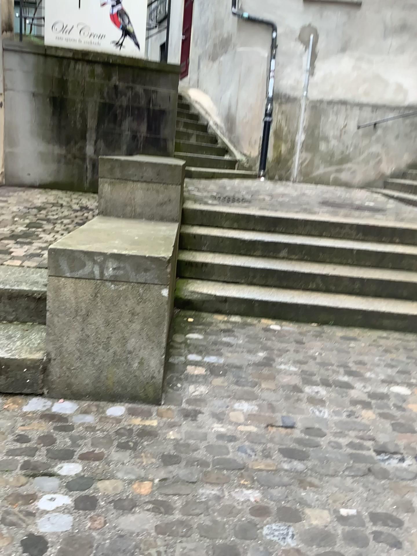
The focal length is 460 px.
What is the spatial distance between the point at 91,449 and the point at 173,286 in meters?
1.73

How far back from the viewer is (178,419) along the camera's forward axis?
189cm

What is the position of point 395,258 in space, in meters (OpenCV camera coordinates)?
(1.48, -0.11, 3.63)

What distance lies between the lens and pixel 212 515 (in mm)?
1408

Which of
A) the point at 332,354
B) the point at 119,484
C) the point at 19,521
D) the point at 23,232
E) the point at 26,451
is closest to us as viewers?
the point at 19,521

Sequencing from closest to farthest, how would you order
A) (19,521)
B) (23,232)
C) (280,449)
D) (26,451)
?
(19,521), (26,451), (280,449), (23,232)

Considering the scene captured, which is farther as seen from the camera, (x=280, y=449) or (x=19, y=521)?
(x=280, y=449)

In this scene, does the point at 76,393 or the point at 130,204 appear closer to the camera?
the point at 76,393

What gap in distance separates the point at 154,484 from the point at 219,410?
20.8 inches

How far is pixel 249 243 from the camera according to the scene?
12.1 ft

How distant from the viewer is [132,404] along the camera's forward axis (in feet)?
6.43

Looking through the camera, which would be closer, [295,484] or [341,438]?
[295,484]

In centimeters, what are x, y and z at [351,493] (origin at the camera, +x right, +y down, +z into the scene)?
(49, 74, 155)

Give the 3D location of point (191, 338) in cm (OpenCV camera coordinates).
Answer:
(-10, 39, 269)

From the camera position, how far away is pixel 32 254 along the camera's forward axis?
2760mm

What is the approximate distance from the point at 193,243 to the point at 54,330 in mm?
1867

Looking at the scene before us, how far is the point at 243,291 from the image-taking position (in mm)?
3295

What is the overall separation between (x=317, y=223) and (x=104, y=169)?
194cm

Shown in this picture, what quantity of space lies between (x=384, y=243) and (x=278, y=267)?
100 centimetres

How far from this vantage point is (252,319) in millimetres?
3070

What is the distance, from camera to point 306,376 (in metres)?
2.36

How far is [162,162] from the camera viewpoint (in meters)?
2.79

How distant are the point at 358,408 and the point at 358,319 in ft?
3.85
